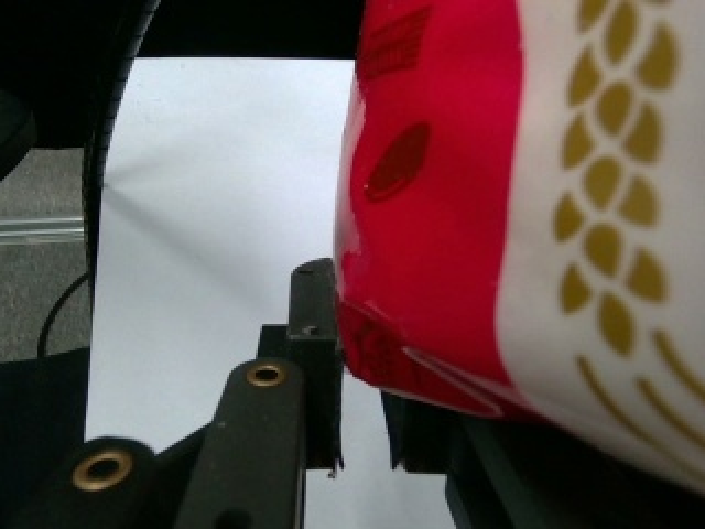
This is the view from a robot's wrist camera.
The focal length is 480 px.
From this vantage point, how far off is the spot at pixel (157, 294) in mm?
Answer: 203
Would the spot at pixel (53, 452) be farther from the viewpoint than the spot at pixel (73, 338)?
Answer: No
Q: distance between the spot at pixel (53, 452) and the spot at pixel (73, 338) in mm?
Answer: 825
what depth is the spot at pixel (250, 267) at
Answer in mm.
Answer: 221
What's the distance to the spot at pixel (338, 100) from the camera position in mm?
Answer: 341
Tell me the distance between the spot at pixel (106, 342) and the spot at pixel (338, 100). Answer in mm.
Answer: 234
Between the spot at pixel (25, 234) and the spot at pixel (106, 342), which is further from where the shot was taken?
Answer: spot at pixel (25, 234)
